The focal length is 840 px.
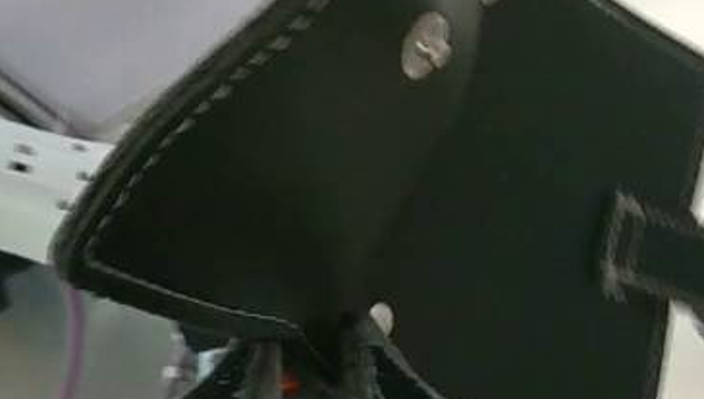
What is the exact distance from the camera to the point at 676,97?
0.207 meters

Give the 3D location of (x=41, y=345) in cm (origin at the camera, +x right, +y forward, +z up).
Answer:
(-25.2, 66.1, -11.9)

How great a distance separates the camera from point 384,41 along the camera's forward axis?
114 millimetres

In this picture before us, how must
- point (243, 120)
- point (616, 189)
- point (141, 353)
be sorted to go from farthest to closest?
1. point (141, 353)
2. point (616, 189)
3. point (243, 120)

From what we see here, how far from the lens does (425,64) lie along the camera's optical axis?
0.398 feet

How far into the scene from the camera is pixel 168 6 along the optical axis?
2.302ft

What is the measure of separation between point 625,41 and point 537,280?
6.2 cm

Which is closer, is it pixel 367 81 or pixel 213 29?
pixel 367 81

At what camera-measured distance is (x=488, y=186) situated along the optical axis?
17.3 centimetres

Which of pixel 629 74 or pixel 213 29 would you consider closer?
pixel 629 74

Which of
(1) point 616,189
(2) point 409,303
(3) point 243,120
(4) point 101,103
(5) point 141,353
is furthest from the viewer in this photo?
(4) point 101,103

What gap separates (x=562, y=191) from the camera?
18.4cm

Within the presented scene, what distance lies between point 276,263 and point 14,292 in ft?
2.198

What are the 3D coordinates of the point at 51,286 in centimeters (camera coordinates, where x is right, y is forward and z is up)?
(-25.7, 69.9, -7.4)

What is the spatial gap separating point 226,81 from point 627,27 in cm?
12.7

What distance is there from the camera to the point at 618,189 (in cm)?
19.2

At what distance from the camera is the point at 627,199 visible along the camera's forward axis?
193 millimetres

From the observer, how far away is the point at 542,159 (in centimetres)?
18.2

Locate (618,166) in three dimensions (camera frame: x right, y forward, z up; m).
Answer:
(0.061, 0.194, 0.007)

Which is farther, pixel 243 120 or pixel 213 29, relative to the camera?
pixel 213 29

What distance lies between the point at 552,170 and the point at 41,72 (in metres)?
0.656

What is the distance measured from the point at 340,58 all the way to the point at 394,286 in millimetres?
59
